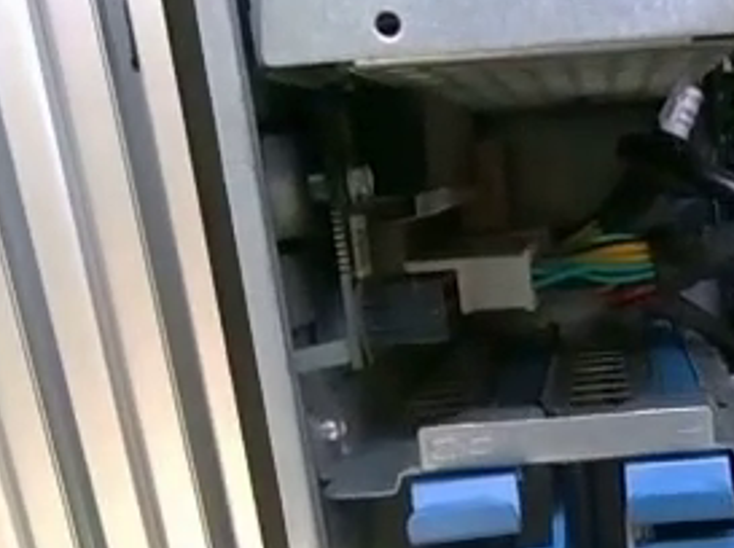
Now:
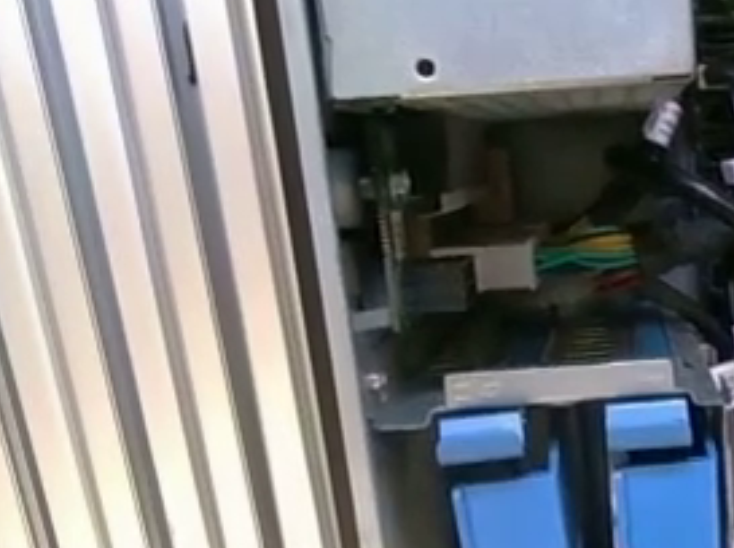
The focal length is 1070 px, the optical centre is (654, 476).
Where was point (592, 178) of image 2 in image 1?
[602, 175]
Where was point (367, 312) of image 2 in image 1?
[319, 347]
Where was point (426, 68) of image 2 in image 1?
[388, 24]
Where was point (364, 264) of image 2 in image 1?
[317, 284]
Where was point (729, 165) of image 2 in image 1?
out of view
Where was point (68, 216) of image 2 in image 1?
out of view
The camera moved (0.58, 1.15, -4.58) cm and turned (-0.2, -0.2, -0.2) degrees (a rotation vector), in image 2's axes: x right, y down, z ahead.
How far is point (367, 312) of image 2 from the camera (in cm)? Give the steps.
Same point in image 1: (319, 347)
Lens distortion: small
Corrected for the turn = (319, 347) rotated by (0.2, 0.2, 0.2) degrees = (323, 342)
Shift in x = 323 - 367 = -44 px
Pixels from centre = 323 - 654 = -331 px
Depth = (focal length * move right - pixels from centre * move ahead) / shift = (1070 * 0.58 - (-331) * (-4.58)) / (-44) = (620.6 - 1515.98) / (-44) = -895.38 / (-44) = 20.3 cm
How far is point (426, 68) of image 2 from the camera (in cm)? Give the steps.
Same point in image 1: (388, 24)
Lens distortion: small
Corrected for the turn = (388, 24) rotated by (0.2, 0.2, 0.2) degrees = (393, 19)
Shift in y = 19 - 68 = -49 px
Pixels from centre = 19 - 476 = -457 px
Depth = (focal length * move down - pixels from centre * move ahead) / shift = (1070 * 1.15 - (-457) * (-4.58)) / (-49) = (1230.5 - 2093.06) / (-49) = -862.56 / (-49) = 17.6 cm
